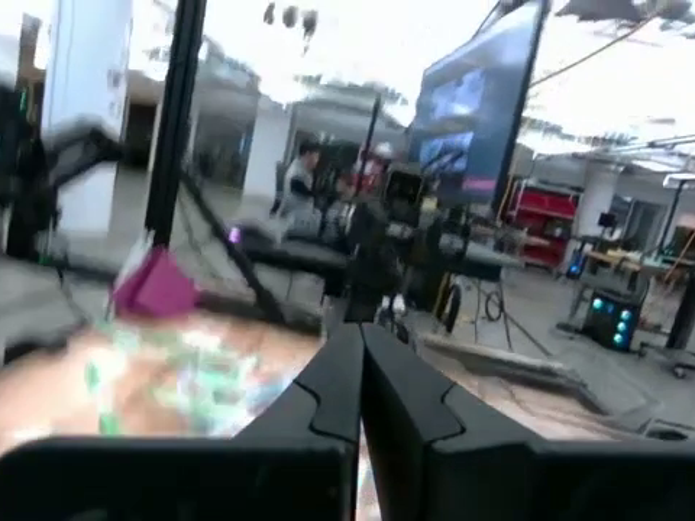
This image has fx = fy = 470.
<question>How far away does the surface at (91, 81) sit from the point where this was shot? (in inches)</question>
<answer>139 inches</answer>
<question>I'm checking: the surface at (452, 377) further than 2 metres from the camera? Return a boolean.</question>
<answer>false</answer>
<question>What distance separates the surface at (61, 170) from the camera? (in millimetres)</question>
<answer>737 millimetres</answer>
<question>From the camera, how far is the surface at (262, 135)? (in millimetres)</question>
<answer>4912 millimetres</answer>
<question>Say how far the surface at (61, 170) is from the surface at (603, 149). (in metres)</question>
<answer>5.58 metres</answer>
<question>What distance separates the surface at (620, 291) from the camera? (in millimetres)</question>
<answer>5105 millimetres</answer>
